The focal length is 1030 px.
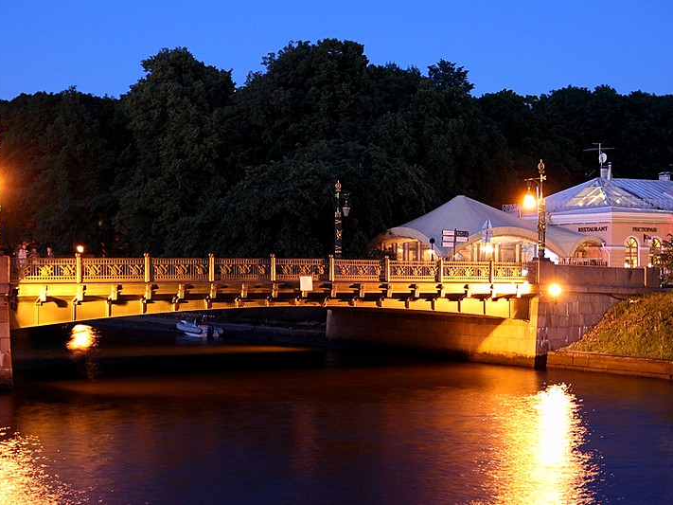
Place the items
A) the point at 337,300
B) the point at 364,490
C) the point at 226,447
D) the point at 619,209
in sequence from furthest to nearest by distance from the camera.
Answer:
the point at 619,209, the point at 337,300, the point at 226,447, the point at 364,490

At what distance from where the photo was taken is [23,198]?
67304 mm

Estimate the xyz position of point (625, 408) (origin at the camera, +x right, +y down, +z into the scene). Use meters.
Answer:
(9.30, 5.03, 33.15)

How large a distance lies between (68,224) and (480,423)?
129 ft

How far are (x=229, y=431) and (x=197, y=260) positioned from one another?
9.15m

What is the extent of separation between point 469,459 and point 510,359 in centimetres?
1867

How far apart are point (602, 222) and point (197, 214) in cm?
2207

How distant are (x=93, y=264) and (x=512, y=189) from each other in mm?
41421

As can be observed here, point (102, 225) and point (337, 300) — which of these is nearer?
point (337, 300)

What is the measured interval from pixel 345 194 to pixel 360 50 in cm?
1816

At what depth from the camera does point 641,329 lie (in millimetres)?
41997

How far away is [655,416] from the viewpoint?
104 ft

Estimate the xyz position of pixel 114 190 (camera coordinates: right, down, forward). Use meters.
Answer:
(-14.06, -3.89, 64.74)

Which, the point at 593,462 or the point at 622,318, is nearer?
the point at 593,462

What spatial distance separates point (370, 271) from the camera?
131 ft

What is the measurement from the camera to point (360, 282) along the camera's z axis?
3945 cm

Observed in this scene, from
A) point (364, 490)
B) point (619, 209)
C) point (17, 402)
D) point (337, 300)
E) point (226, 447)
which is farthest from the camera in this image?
point (619, 209)

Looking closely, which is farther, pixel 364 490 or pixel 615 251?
pixel 615 251

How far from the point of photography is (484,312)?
4281 centimetres

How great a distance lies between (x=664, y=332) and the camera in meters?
41.0

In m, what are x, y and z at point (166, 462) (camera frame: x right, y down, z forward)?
(-4.23, 5.21, 25.43)

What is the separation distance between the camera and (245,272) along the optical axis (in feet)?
124

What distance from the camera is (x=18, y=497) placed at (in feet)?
72.0
